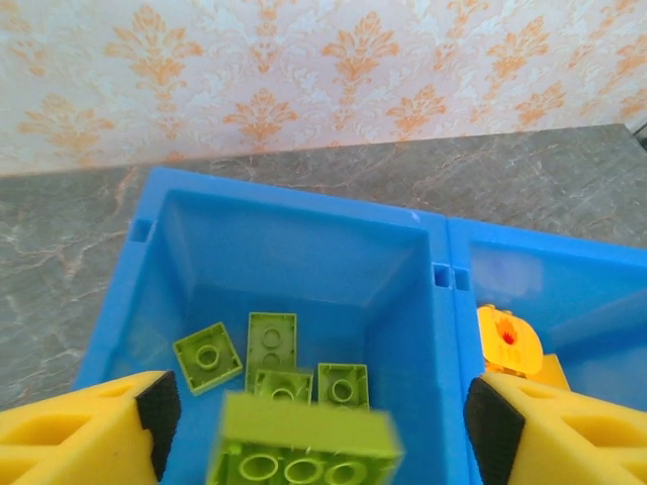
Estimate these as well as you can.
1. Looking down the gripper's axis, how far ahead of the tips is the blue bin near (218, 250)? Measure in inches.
5 in
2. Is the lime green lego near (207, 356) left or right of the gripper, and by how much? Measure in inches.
3 in to the left
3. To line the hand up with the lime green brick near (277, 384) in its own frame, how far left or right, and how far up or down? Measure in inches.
1 in to the left / 4 in down
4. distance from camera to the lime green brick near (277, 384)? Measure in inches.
9 in
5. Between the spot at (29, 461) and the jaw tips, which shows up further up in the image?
the jaw tips
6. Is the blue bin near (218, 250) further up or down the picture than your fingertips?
up
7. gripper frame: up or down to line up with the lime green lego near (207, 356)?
down
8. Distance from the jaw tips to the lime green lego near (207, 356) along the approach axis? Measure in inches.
5 in
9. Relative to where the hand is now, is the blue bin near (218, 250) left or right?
left
